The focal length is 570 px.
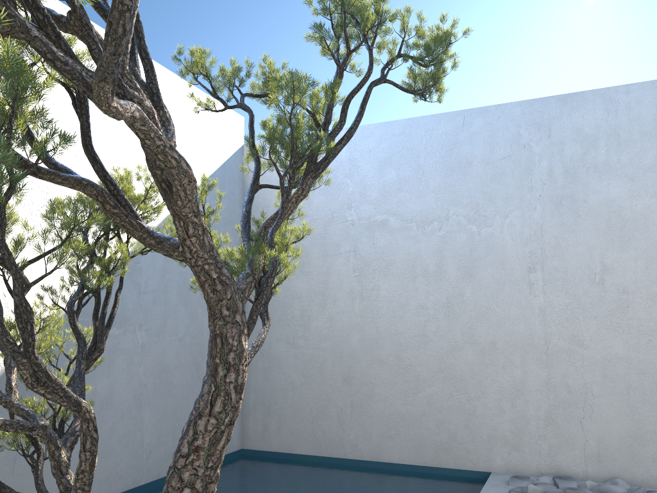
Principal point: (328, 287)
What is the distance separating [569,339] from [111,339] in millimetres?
3123

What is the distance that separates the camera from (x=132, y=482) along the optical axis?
12.4 feet

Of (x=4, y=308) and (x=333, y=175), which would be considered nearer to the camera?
(x=4, y=308)

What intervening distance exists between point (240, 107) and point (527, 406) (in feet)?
9.75

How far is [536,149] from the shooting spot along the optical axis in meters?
4.18

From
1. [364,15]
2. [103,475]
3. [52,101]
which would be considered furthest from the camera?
[103,475]

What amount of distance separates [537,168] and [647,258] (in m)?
0.98

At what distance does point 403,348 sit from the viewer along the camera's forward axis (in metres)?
4.49

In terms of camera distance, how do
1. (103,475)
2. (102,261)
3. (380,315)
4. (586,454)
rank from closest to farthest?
(102,261), (103,475), (586,454), (380,315)

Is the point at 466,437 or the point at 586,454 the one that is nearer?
the point at 586,454

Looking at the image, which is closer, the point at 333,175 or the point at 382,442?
the point at 382,442

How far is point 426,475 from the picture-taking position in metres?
4.27

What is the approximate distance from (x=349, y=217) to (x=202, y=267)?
3.05 m

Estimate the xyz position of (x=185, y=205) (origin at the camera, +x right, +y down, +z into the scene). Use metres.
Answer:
(-0.42, -0.24, 1.68)

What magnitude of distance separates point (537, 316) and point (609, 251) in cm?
65

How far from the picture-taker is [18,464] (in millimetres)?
3025

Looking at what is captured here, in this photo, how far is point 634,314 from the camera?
3862 millimetres

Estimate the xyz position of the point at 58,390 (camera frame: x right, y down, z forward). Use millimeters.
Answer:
(-795, 303, 1673)

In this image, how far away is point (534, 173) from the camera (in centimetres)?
418

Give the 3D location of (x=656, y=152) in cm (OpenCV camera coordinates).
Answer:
(224, -92, 387)

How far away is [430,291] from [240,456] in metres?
2.17

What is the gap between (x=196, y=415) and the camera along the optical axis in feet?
5.51

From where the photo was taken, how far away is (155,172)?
5.59ft
